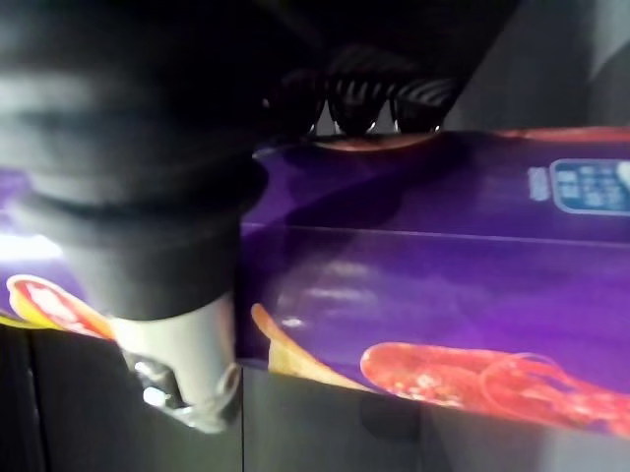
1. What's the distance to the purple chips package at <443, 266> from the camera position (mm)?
67 millimetres.
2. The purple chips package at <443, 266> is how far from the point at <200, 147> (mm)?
56 millimetres.
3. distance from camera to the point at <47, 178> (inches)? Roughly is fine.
2 inches.
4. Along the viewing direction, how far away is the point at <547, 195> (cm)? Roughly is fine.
7 centimetres.
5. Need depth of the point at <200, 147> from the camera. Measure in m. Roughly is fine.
0.05 metres.
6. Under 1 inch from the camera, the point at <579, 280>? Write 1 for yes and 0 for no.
0
